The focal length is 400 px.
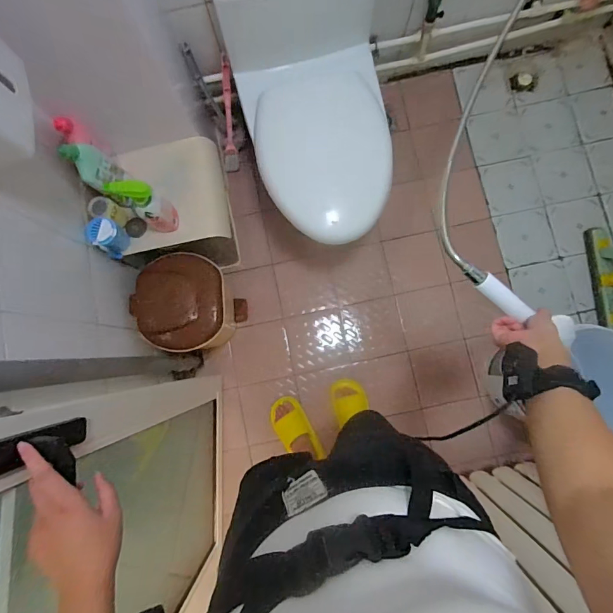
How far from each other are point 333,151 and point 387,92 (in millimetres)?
584

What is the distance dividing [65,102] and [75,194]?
19.9cm

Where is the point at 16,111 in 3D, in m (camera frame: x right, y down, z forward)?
(-0.436, -0.293, 0.595)

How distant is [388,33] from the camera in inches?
49.38

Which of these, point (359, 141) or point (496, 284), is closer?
point (496, 284)

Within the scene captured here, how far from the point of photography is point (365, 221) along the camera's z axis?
41.57 inches

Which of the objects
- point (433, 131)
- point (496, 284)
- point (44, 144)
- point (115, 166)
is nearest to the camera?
point (496, 284)

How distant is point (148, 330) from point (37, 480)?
0.701m

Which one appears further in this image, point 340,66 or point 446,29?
point 446,29

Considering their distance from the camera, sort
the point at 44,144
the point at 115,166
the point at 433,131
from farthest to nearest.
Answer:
the point at 433,131
the point at 115,166
the point at 44,144

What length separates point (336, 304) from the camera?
1.398 metres

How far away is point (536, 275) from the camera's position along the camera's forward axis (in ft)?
4.470

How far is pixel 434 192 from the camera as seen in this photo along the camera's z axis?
4.682ft

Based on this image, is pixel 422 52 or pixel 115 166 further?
pixel 422 52

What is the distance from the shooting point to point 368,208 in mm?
1050

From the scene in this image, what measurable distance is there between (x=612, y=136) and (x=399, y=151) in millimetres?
725

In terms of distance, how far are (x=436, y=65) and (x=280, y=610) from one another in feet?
5.217

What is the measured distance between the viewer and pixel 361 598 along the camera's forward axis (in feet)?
0.940

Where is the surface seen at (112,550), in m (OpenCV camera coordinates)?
(-0.200, 0.251, 0.407)

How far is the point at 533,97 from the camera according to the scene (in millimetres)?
1412

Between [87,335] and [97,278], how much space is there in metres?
0.153

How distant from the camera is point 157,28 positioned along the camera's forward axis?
973mm

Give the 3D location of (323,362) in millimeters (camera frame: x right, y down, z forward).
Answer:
(61, 197, 1392)
